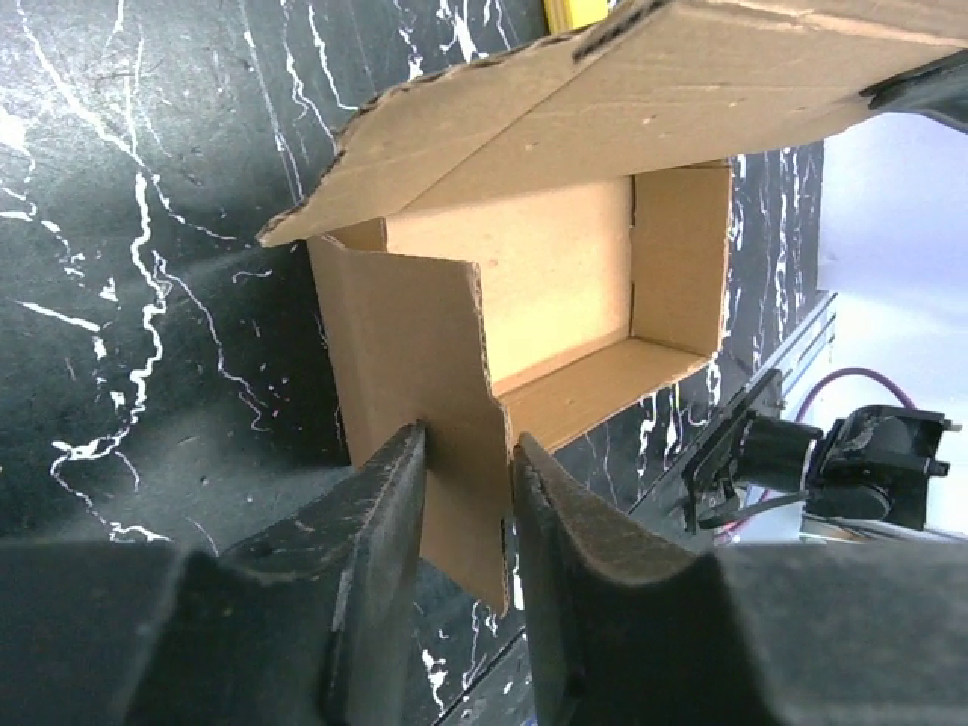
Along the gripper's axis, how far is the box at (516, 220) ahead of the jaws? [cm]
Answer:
12.7 cm.
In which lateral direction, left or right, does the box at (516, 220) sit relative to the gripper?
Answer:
Right.
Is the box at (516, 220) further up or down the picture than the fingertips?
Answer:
Up.
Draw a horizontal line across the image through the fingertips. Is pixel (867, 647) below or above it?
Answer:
Below.
